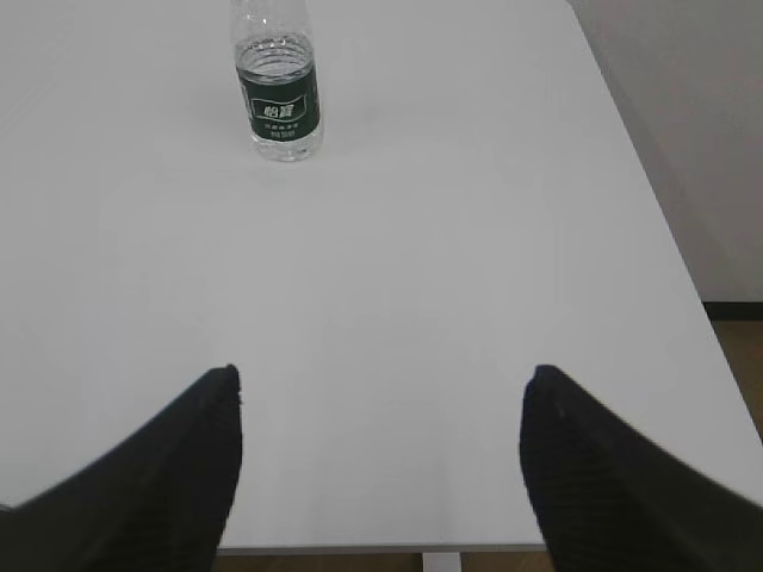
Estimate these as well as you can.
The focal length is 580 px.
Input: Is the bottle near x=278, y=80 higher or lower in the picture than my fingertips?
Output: Higher.
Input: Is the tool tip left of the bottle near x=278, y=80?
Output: No.
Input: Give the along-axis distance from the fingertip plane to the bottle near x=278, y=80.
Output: About 0.343 m.
